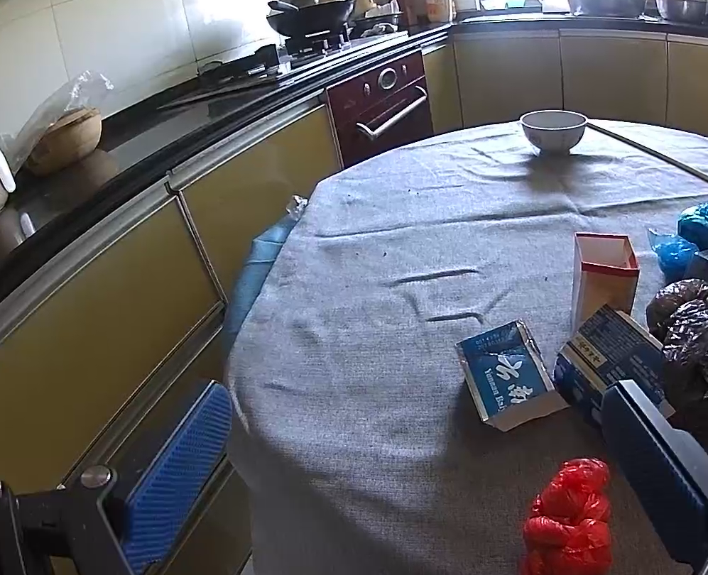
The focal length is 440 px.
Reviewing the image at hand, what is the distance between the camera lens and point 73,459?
1.462ft

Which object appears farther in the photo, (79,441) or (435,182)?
(435,182)

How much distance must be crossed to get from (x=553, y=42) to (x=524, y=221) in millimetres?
1276

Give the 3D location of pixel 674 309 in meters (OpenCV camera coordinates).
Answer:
(0.231, 0.020, 0.255)

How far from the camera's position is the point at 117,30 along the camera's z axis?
0.899m

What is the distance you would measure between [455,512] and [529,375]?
0.343ft

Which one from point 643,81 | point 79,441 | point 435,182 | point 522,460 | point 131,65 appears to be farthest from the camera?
point 643,81

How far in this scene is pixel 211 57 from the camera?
120.7cm

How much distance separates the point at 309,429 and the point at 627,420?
0.915 ft

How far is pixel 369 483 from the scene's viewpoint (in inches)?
11.03

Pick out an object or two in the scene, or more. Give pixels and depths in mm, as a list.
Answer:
- flattened blue carton (503, 375): 281 mm

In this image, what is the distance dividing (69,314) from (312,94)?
2.003 ft

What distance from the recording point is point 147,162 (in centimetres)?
52.5

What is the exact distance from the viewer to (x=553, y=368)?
31.9 centimetres

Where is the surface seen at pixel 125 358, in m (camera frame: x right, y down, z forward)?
(-0.309, 0.097, 0.524)

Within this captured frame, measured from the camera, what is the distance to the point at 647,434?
7.3cm

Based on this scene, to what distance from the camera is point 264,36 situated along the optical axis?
1.386 meters

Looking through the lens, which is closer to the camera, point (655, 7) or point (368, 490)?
point (368, 490)
